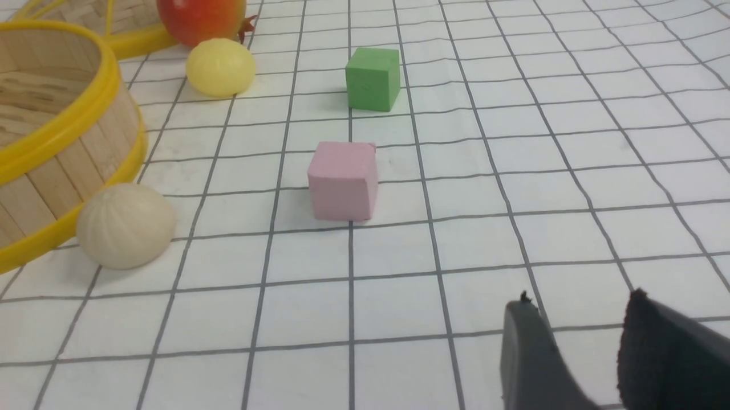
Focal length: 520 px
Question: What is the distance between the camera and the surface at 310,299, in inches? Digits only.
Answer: 10.7

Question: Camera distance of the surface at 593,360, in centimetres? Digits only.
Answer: 23.5

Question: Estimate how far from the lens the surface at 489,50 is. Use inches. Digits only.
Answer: 18.1

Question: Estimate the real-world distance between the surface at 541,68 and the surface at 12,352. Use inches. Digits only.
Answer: 16.1

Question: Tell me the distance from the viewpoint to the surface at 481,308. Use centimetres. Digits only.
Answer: 26.0

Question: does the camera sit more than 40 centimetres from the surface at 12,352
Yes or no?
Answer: No.

